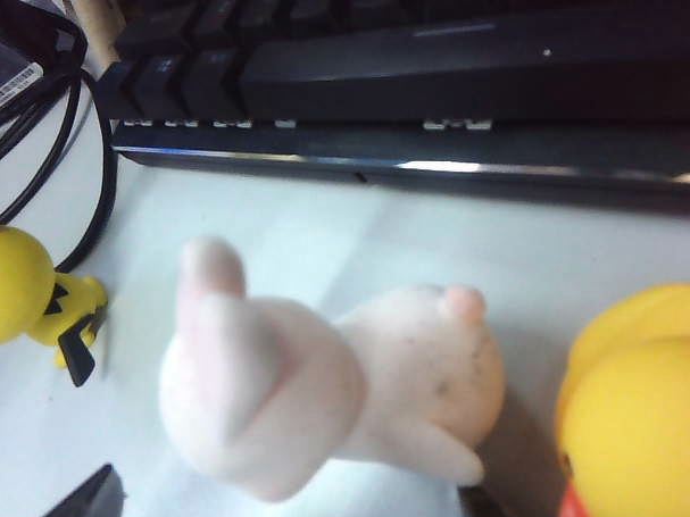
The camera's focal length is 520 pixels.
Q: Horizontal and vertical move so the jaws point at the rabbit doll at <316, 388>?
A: Right by 0.6 cm / up by 2.4 cm
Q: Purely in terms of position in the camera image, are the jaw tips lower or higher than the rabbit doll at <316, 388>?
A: Lower
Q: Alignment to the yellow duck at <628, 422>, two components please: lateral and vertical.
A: Right by 4.5 cm / up by 3.4 cm
